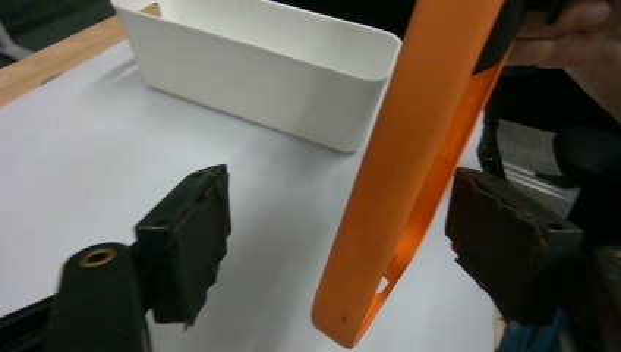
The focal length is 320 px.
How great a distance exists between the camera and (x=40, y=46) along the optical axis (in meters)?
1.499

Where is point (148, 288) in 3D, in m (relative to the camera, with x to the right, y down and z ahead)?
(-0.035, 0.024, 0.068)

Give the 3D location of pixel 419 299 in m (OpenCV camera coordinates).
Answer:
(0.084, 0.095, 0.244)

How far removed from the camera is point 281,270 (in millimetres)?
245

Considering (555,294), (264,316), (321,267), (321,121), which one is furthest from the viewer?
(321,121)

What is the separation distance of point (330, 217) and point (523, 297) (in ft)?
0.709

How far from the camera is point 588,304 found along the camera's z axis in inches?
2.37

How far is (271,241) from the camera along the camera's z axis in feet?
0.857

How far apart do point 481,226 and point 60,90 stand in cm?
43.9

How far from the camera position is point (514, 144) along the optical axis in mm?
1464

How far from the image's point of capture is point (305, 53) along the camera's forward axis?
365 mm

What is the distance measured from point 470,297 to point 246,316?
173 millimetres

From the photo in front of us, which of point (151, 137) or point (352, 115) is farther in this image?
point (151, 137)

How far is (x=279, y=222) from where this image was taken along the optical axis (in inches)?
10.77

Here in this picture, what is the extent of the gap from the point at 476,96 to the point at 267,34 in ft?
1.006

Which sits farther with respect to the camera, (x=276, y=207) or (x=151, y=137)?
(x=151, y=137)

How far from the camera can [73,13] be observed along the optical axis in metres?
1.729
